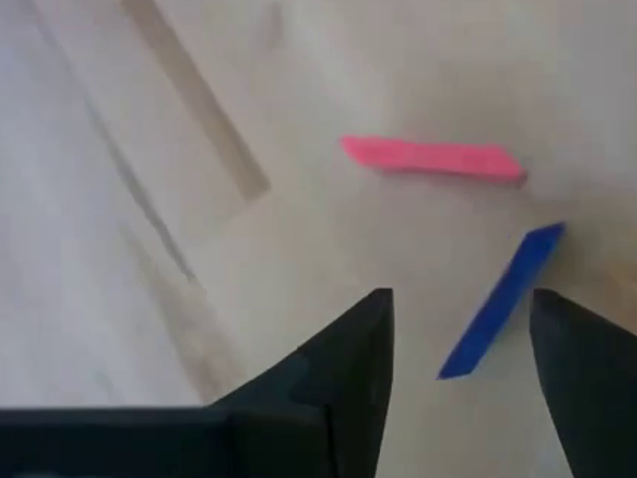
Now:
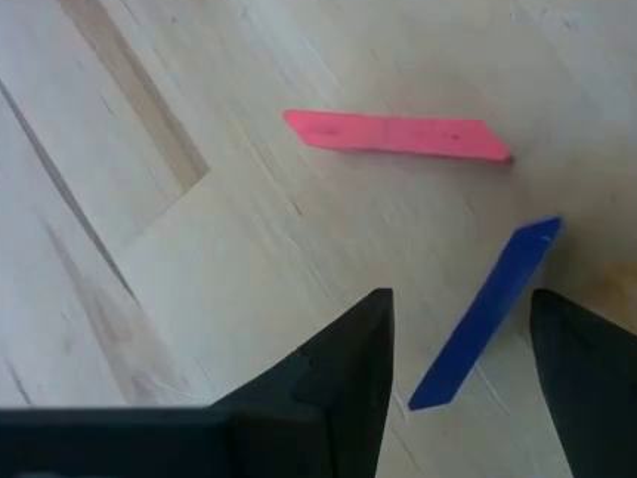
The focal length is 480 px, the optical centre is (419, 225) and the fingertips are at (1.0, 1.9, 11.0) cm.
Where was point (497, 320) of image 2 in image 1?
[509, 309]
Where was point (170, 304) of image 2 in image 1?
[233, 298]
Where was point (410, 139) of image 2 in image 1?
[443, 161]
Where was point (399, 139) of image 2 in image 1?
[434, 160]
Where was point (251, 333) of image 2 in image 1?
[303, 322]
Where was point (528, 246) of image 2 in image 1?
[536, 247]
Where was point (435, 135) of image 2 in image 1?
[464, 157]
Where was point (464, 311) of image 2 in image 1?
[485, 299]
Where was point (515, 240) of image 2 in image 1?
[526, 241]
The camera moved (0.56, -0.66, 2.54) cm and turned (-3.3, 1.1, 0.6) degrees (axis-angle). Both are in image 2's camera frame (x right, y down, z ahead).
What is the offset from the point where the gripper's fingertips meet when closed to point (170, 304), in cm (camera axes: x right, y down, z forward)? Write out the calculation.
In image 1: (233, 298)
Lens distortion: small
Corrected for the turn = (233, 298) rotated by (3.3, -1.1, -0.6) degrees = (224, 272)
Shift in x = 224 - 170 = 54 px
Pixels from centre = 224 - 419 = -195 px
Depth = (focal length * move right - pixels from centre * move ahead) / shift = (480 * 0.56 - (-195) * 2.54) / 54 = (268.8 - (-495.3)) / 54 = 764.1 / 54 = 14.2 cm
Right of the camera = (x - centre x) * depth / focal length = (170 - 419) * 14.2 / 480 = -7.4 cm
Down from the camera = (y - centre y) * depth / focal length = (304 - 225) * 14.2 / 480 = 2.3 cm
Offset = (right, down, depth) - fingertips = (-7.4, 2.3, 14.2) - (1.0, 1.9, 11.0) = (-8.4, 0.4, 3.2) cm
Between the fingers? no
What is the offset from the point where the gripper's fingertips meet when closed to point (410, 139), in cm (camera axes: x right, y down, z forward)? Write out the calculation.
In image 1: (443, 161)
Lens distortion: small
Corrected for the turn = (443, 161) rotated by (3.3, -1.1, -0.6) degrees = (433, 132)
Shift in x = 433 - 410 = 23 px
Pixels from centre = 433 - 419 = 14 px
Depth = (focal length * move right - pixels from centre * move ahead) / shift = (480 * 0.56 - 14 * 2.54) / 23 = (268.8 - 35.56) / 23 = 233.24 / 23 = 10.1 cm
Right of the camera = (x - centre x) * depth / focal length = (410 - 419) * 10.1 / 480 = -0.2 cm
Down from the camera = (y - centre y) * depth / focal length = (139 - 225) * 10.1 / 480 = -1.8 cm
Offset = (right, down, depth) - fingertips = (-0.2, -1.8, 10.1) - (1.0, 1.9, 11.0) = (-1.2, -3.7, -0.9) cm
Between the fingers? no
